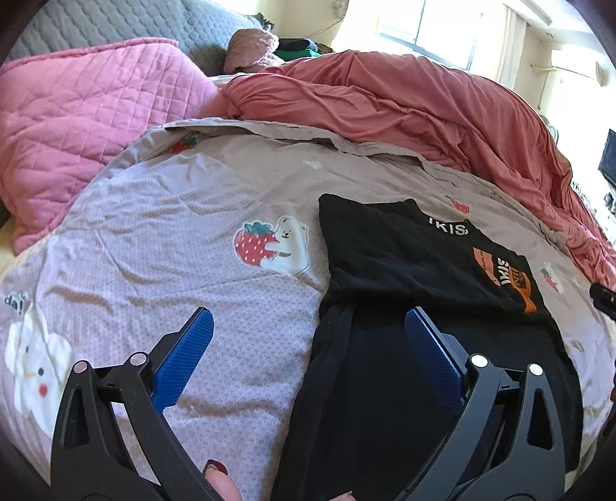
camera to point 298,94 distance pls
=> 51.6 centimeters.
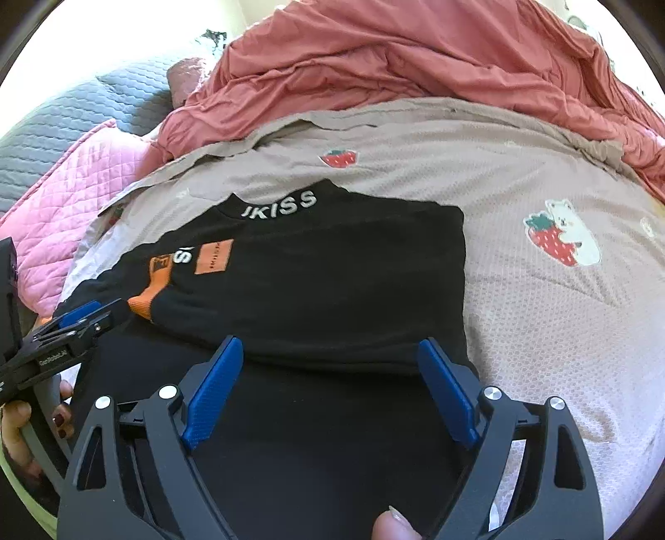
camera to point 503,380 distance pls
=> 12.3 centimeters.
